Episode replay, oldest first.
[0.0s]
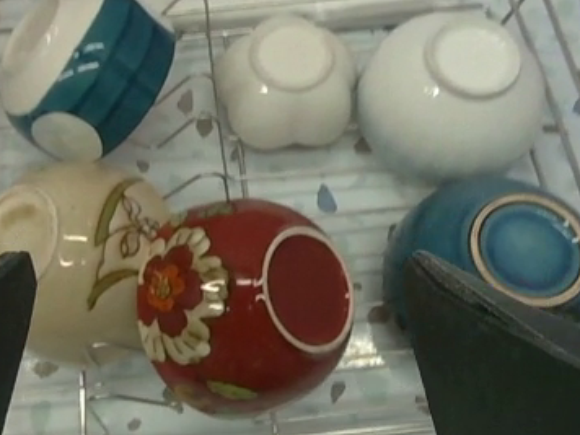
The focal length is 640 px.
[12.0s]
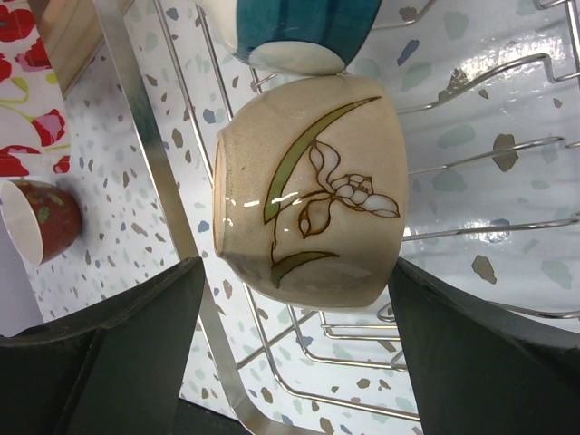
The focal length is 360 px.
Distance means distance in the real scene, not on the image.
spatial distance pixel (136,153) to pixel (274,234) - 32 cm
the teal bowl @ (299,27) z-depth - 13 cm
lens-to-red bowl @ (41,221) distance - 42 cm
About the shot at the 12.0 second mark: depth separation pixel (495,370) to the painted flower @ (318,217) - 5 cm
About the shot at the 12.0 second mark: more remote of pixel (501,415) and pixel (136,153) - Pixel (136,153)
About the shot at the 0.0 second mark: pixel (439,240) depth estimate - 35 cm
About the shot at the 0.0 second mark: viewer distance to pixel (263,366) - 29 cm
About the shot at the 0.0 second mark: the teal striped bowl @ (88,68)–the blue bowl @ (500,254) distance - 23 cm
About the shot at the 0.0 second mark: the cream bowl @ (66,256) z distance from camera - 30 cm
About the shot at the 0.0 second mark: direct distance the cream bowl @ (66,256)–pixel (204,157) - 17 cm
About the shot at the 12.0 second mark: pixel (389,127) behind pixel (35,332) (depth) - 5 cm
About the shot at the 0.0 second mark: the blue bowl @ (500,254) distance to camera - 34 cm
